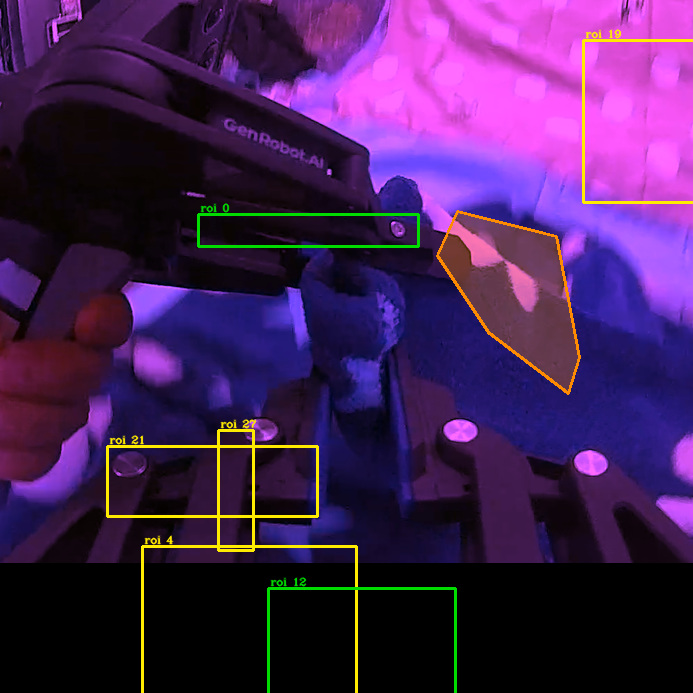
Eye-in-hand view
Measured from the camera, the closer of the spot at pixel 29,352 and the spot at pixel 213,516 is the spot at pixel 213,516.
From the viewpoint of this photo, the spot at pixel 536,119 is 705 millimeters away.
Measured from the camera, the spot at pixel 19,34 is 2676 millimeters away.
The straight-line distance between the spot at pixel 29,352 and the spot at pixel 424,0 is 1230 millimeters.
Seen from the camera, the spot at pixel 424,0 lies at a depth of 980 millimeters.
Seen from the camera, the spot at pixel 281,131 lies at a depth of 82 millimeters.
